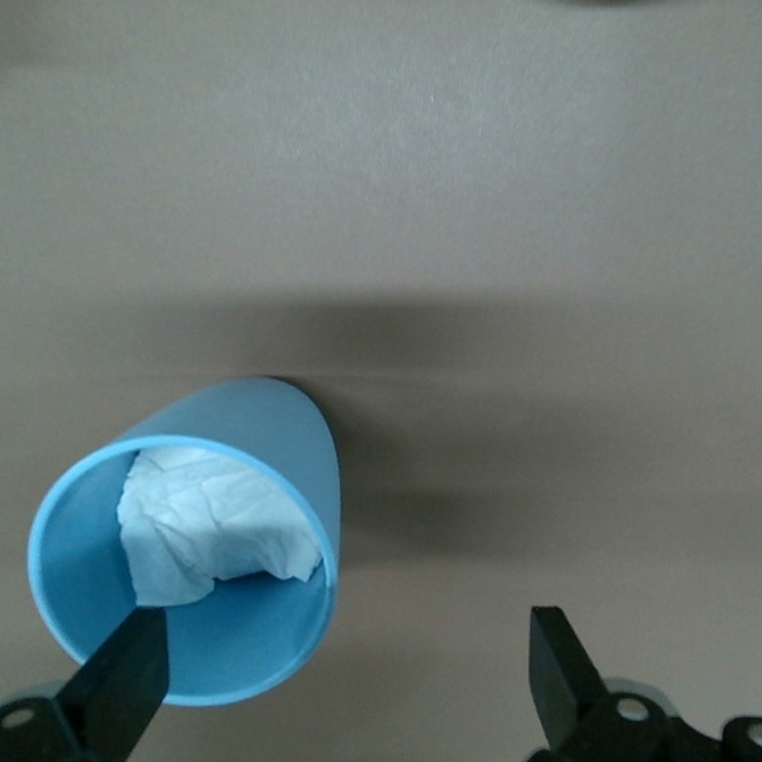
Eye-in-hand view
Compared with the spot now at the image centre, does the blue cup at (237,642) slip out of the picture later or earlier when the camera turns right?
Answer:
Earlier.
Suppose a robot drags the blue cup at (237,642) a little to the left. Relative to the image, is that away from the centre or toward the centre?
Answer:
Away from the centre.
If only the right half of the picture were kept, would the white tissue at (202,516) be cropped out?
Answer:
Yes.
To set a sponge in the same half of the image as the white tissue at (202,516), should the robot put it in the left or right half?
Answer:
Left.
